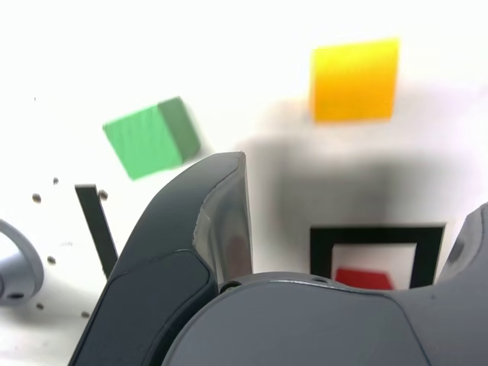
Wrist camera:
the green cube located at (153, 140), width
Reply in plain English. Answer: A grasp on the green cube located at (153, 140) requires a jaw opening of about 1.5 in.
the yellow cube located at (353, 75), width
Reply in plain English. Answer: A grasp on the yellow cube located at (353, 75) requires a jaw opening of about 1.6 in.
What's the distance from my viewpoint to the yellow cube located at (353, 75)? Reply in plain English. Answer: In camera coordinates, the yellow cube located at (353, 75) has a depth of 5.8 in.
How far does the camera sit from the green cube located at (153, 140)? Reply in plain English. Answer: The scene depth at the green cube located at (153, 140) is 7.0 in.
